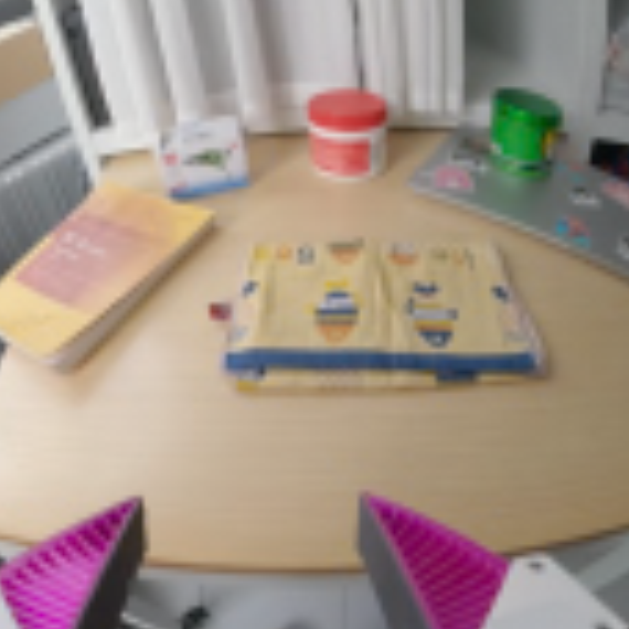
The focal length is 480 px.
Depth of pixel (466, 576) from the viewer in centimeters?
approximately 10.0 cm
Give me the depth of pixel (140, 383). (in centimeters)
approximately 36.8 cm
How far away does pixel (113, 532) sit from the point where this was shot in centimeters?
approximately 11.6 cm
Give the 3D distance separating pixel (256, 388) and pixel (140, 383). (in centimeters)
approximately 9.6 cm
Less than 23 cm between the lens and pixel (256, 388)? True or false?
false
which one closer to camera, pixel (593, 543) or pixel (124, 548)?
pixel (124, 548)
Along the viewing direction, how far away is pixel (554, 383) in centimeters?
approximately 35.4 cm
